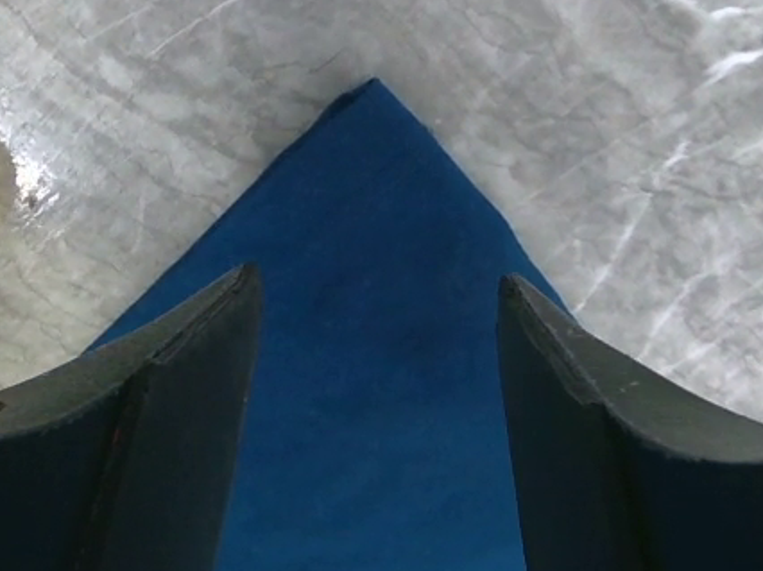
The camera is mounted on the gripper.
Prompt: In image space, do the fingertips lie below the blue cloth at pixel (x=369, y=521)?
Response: no

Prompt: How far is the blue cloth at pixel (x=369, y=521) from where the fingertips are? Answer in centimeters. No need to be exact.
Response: approx 12 cm

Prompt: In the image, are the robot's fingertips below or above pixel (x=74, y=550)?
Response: above

